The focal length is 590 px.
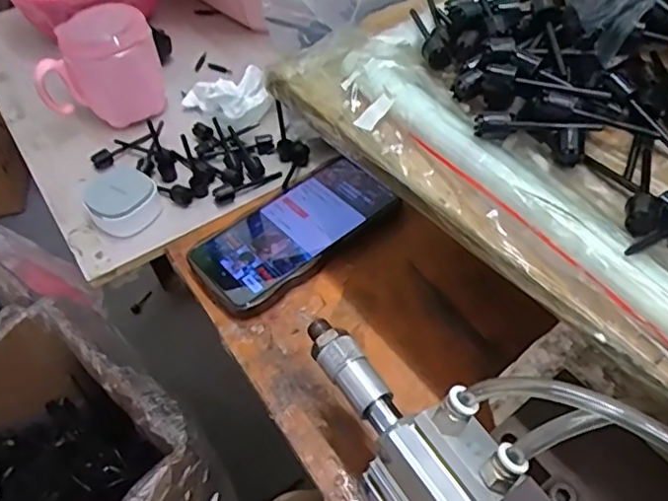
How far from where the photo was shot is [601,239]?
253 millimetres

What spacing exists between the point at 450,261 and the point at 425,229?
0.106 ft

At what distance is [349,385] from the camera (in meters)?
0.308

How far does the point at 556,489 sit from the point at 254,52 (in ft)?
1.690

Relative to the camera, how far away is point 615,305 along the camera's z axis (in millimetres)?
243

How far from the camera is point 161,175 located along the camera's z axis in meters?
0.528

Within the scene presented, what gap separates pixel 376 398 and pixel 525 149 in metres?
0.152

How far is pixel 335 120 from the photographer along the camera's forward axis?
1.150 ft

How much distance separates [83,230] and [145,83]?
0.168 m

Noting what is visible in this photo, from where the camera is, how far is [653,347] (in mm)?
235

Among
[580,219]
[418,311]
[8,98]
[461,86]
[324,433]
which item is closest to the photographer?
[580,219]

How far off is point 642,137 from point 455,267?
0.169m

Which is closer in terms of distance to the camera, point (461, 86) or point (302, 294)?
point (461, 86)

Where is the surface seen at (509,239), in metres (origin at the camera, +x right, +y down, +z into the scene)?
(0.082, -0.005, 0.276)

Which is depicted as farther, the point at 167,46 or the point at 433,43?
the point at 167,46

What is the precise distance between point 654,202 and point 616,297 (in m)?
0.052

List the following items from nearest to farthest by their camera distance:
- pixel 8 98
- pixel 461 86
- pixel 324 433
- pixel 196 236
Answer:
pixel 461 86 → pixel 324 433 → pixel 196 236 → pixel 8 98

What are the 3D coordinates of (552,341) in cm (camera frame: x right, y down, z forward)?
(12.5, 5.2, 33.8)

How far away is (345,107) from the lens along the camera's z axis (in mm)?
349

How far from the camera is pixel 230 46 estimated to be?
65.3cm

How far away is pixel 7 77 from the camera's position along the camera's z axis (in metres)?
0.610

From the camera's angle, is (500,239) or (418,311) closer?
(500,239)

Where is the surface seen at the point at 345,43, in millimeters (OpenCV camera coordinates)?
(8, -135, 384)
